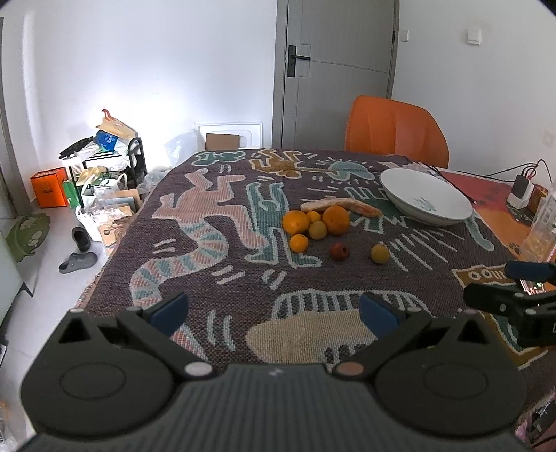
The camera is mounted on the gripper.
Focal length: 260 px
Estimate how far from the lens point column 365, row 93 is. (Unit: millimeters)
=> 1673 millimeters.
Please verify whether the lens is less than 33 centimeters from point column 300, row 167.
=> No.
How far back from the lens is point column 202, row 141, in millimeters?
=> 1732 millimeters.
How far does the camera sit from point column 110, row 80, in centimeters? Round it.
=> 142 centimeters.
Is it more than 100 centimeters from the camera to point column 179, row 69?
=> Yes.
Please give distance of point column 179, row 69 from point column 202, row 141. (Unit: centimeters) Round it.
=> 58 centimeters.
